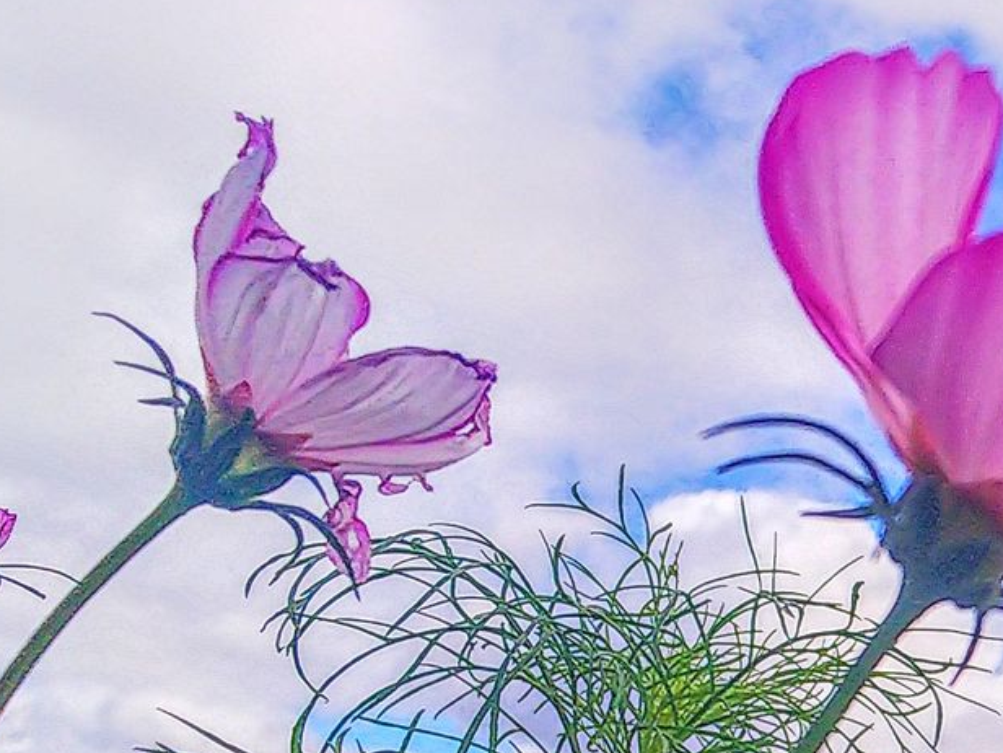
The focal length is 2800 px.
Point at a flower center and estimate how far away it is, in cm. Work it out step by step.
Position in the image: (950, 545)
Edges: (897, 499), (998, 585)
Size in the image = √((998 - 897)² + (585 - 499)²) = 133 px
Actual size ≈ 1.1 cm
Distance from the camera = focal length × actual size / size in the image = 2800 × 1.1 / 133 = 23.2 cm
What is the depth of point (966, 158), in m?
0.231
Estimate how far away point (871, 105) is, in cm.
22.9
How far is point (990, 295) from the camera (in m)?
0.220
